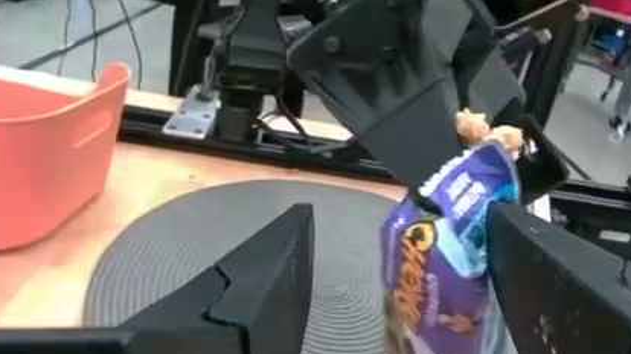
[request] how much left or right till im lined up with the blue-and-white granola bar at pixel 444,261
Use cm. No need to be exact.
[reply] right by 1cm
